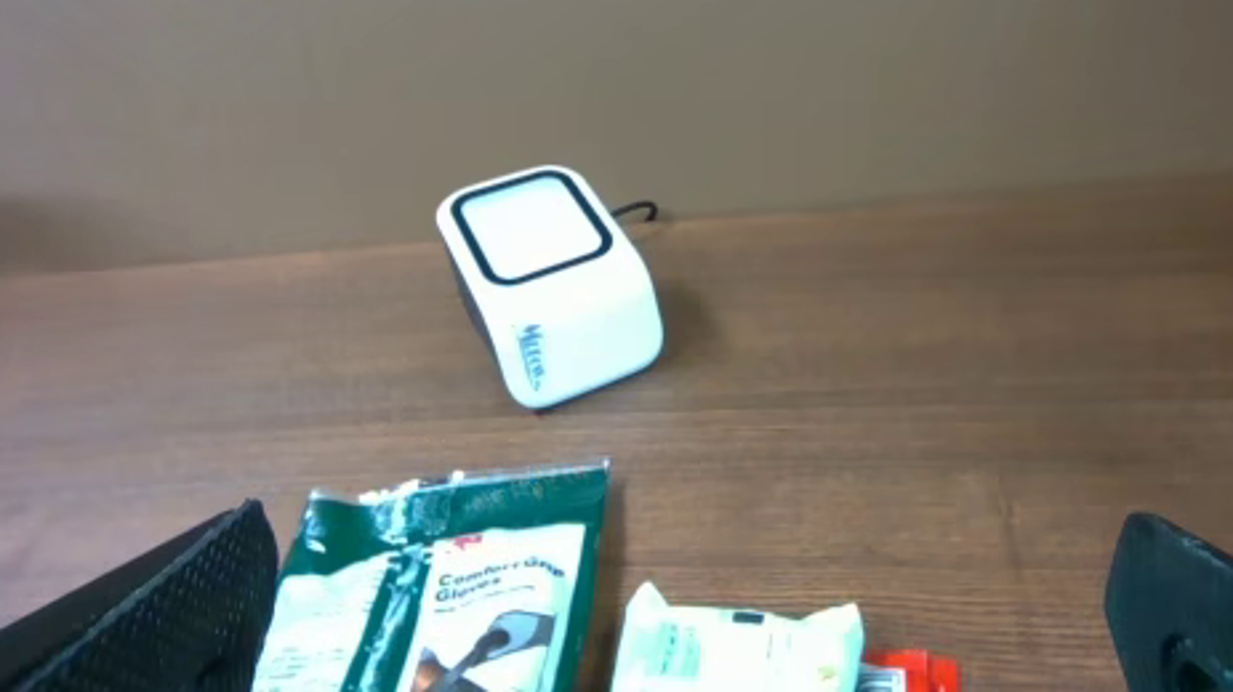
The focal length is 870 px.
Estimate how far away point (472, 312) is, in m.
0.470
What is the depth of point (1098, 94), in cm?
57.7
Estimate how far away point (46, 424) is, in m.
0.497
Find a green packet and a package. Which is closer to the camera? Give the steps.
Green packet: at (438, 576), depth ≈ 33.0 cm
Package: at (715, 664), depth ≈ 26.8 cm
Compare the depths: 26.8 < 33.0
Answer: package
